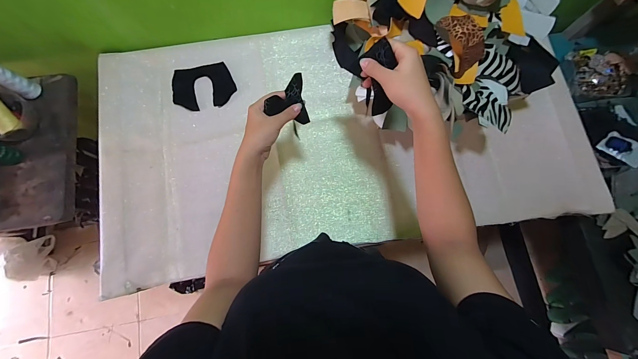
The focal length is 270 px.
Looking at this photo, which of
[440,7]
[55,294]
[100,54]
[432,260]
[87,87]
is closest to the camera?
[432,260]

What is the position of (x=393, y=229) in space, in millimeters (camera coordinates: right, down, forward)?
(176, 118, 631)

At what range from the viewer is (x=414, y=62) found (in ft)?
1.127

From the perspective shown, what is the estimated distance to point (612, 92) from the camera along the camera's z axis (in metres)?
0.783

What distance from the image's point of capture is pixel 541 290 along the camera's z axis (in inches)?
43.32

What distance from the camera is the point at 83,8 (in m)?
0.596

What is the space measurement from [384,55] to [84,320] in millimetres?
1738

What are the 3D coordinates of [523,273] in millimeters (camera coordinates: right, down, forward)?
(919, 422, 1207)

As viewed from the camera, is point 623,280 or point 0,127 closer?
point 0,127

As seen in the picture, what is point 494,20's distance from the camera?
0.500 meters

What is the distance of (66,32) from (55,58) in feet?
0.413

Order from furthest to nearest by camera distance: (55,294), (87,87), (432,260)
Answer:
(55,294)
(87,87)
(432,260)

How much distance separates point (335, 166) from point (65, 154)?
67.3 centimetres

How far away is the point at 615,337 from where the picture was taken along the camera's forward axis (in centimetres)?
71.3

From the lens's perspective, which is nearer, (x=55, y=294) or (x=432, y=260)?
(x=432, y=260)

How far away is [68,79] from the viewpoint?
2.321 feet

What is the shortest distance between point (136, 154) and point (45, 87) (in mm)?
320

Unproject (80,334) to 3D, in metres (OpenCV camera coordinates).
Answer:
(-1.128, 0.734, 1.269)

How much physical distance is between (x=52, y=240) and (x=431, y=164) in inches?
67.80

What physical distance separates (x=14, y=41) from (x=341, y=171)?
34.38 inches

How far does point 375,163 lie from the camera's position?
67.4 centimetres

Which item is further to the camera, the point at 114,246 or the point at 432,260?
the point at 114,246

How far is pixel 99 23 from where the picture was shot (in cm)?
63.8
